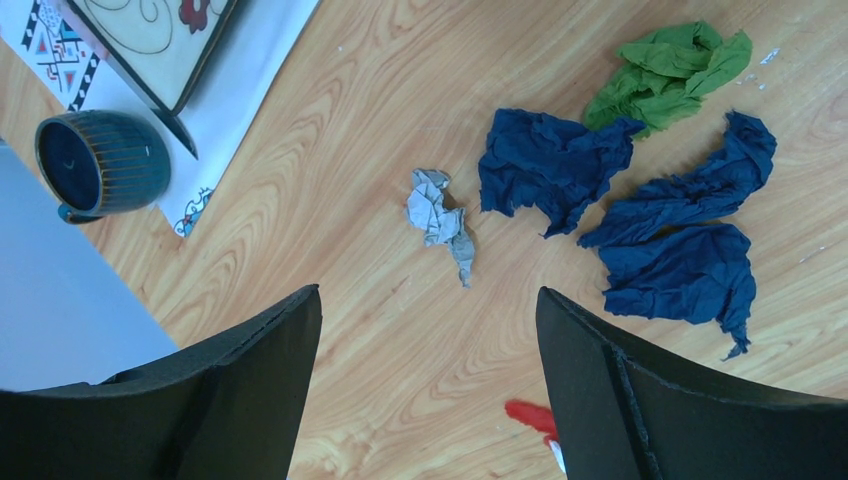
How far is the mug @ column 101, row 150 beyond where the jaws currently end, along the gripper axis? Use m. Digits only.
0.179

What left-right shift would put the TCP in line with the mug @ column 101, row 150? Use m. Digits only. Use signs: + is right.
-0.251

